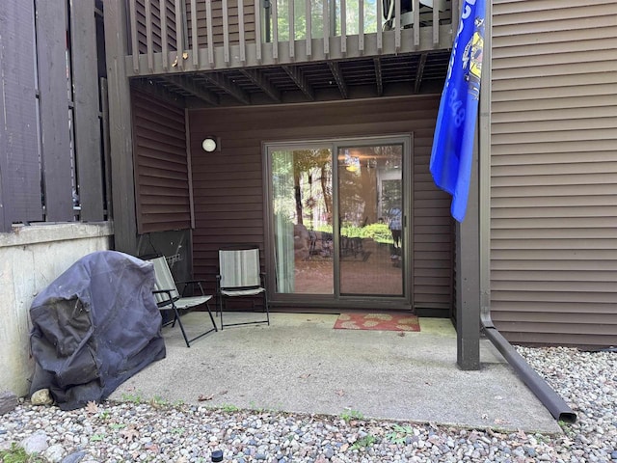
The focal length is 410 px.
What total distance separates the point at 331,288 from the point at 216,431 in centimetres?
254

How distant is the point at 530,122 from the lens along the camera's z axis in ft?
11.3

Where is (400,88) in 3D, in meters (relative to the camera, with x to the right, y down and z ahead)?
(0.94, -1.46, 4.14)

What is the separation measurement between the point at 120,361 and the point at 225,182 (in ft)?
7.92

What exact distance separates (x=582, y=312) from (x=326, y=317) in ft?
7.70

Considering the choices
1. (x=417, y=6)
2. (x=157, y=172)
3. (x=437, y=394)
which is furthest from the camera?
(x=157, y=172)

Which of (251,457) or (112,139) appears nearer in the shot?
(251,457)

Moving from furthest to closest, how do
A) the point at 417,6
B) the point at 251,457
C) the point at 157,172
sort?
the point at 157,172 > the point at 417,6 > the point at 251,457

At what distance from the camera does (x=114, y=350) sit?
107 inches

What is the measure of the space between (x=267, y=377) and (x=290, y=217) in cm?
224

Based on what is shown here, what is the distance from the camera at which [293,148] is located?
452cm

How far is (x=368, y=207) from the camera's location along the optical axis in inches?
175

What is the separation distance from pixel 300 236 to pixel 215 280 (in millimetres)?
1111

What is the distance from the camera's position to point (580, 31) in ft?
10.9

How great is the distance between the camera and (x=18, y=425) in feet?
7.46

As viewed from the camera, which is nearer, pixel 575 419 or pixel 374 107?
pixel 575 419

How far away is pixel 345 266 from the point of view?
4551 millimetres

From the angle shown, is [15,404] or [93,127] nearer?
[15,404]

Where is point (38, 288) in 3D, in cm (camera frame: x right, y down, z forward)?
(-180, 38, 270)

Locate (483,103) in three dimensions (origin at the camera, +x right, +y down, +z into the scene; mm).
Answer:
(1219, -890, 2826)

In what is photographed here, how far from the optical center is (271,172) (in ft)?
15.1

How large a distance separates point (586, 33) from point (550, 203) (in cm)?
140

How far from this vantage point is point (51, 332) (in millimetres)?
2451
